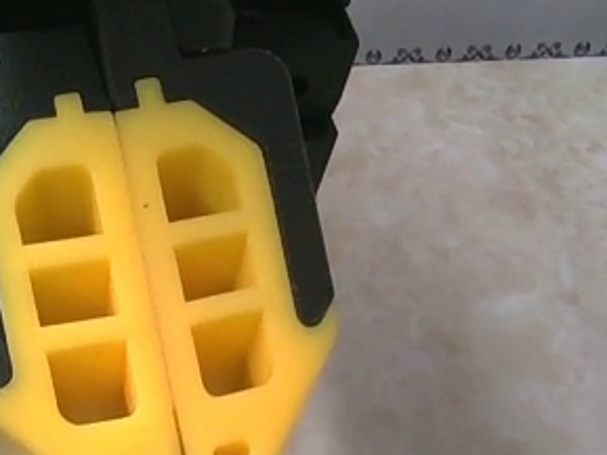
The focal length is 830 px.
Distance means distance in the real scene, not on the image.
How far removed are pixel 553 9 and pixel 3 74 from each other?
67.6 centimetres

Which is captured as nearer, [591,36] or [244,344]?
[244,344]

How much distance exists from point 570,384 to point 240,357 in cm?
36.5

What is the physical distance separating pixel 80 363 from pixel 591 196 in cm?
50.0

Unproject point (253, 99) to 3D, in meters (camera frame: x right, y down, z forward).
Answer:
(-0.007, -0.018, 0.119)

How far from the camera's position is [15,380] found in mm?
99

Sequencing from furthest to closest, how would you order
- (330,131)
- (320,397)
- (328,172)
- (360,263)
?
(328,172), (360,263), (320,397), (330,131)

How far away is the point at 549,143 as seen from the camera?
0.594m

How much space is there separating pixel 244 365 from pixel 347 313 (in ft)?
1.165

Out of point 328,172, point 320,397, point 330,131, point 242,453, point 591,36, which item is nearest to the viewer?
point 242,453

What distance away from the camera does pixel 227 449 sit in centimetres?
10.5

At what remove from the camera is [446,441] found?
1.351 ft

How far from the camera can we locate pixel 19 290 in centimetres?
10.1

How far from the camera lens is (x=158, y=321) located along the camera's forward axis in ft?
0.348

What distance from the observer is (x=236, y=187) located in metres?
0.115

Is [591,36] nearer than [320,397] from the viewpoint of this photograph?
No

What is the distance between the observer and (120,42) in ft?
0.381

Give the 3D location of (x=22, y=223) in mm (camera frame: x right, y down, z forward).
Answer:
(-37, -1, 107)

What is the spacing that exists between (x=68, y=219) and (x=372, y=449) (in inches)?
12.52

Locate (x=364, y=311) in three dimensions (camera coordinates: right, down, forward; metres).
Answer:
(0.034, 0.048, 0.471)

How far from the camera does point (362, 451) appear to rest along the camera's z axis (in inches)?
15.87

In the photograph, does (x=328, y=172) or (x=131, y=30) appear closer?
(x=131, y=30)
